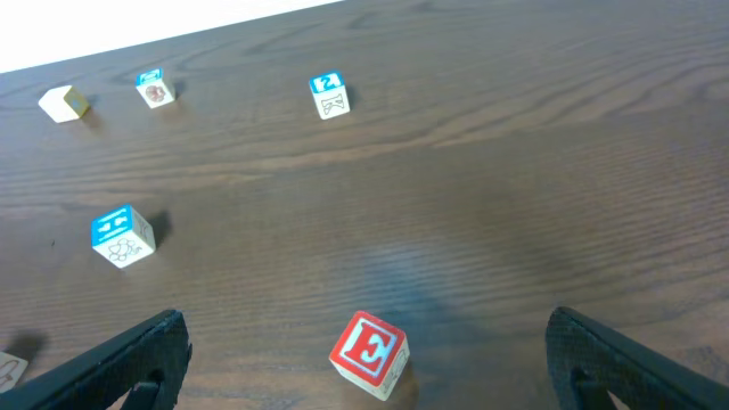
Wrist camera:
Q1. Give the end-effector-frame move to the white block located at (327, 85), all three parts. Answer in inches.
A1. left: 1.3, up: 1.1, forward: 11.3

